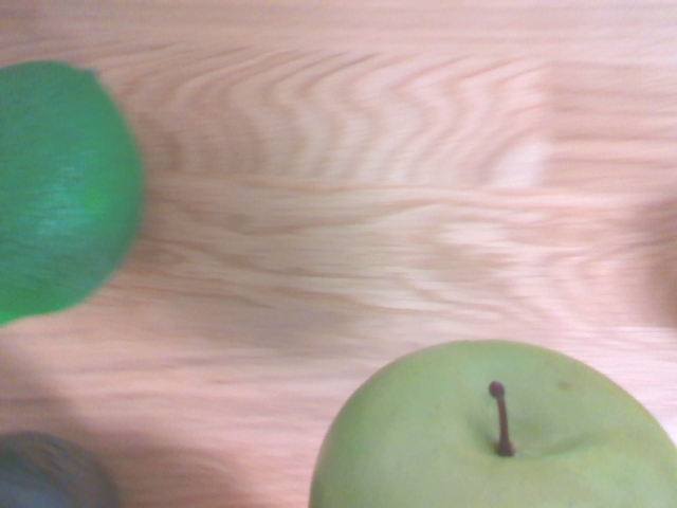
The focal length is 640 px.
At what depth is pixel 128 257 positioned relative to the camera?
0.239m
